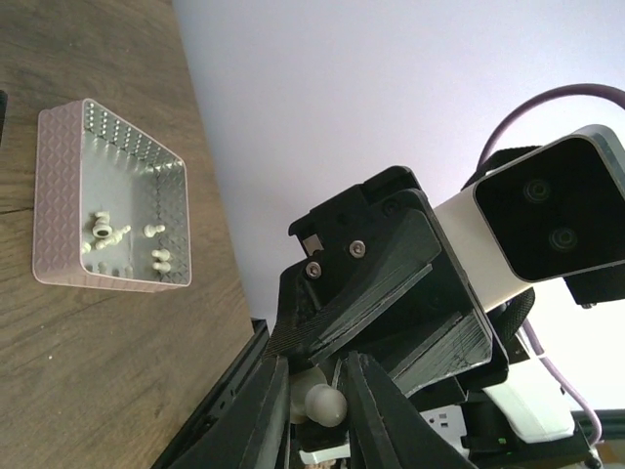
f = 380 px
Q1. Report the depth value at the spot at [603, 171].
A) 5 inches
B) 2 inches
A1. A)

Q2. Report the depth value at the spot at [160, 76].
A) 23 inches
B) 7 inches
C) 4 inches
D) 13 inches
A2. A)

Q3. Report the depth value at the spot at [229, 373].
A) 13 inches
B) 24 inches
C) 45 inches
A3. B)

